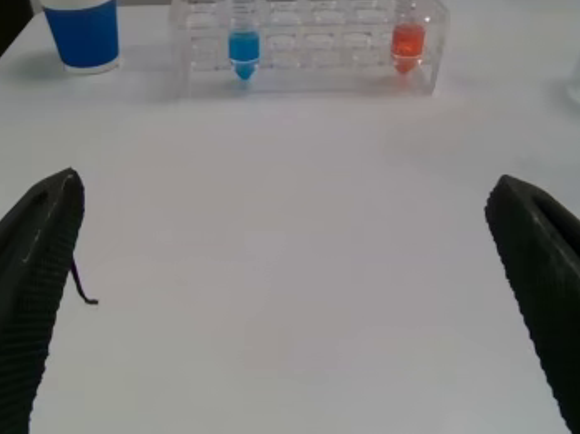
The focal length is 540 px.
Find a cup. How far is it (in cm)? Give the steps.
Pixel: (72, 22)
Edge pixels: (47, 18), (115, 16)
Size in the image = √((115 - 47)² + (18 - 16)²) = 68 px
Actual size ≈ 6.3 cm
Depth = focal length × actual size / size in the image = 540 × 6.3 / 68 = 50.0 cm
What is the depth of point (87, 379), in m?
0.28
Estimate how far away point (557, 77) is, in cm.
51.2
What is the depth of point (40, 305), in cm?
9.0
